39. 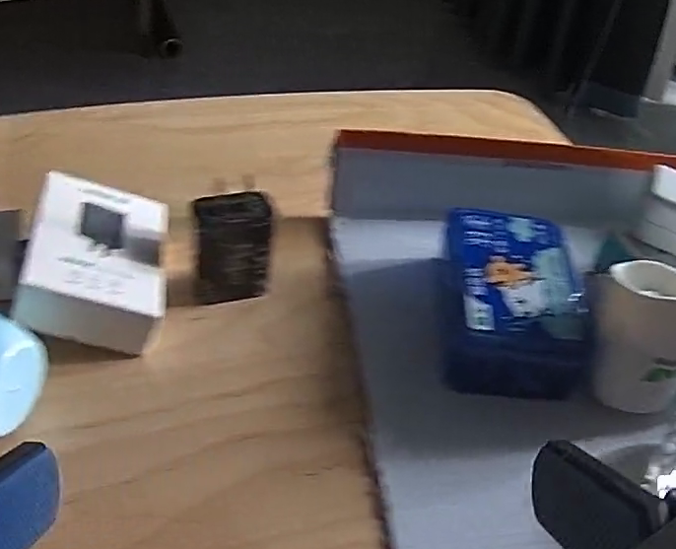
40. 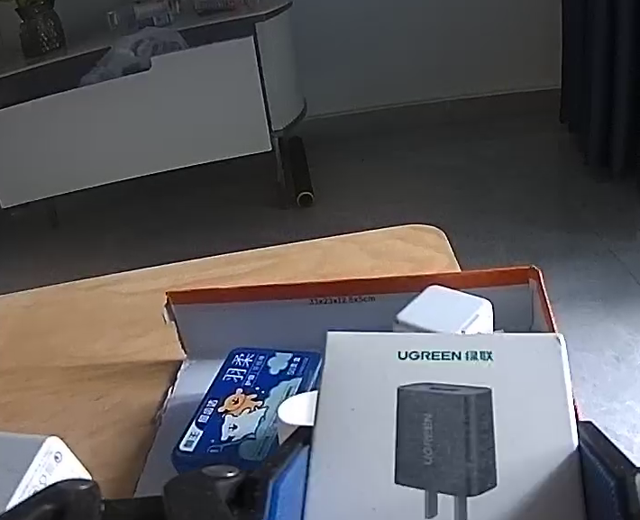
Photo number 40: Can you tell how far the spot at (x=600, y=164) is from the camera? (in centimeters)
137.5 centimetres

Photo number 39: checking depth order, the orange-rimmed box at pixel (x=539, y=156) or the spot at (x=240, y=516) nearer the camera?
The spot at (x=240, y=516)

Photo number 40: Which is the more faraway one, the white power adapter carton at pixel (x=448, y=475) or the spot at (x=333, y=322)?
The spot at (x=333, y=322)

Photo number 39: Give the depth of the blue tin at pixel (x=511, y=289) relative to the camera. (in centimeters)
30.5 centimetres

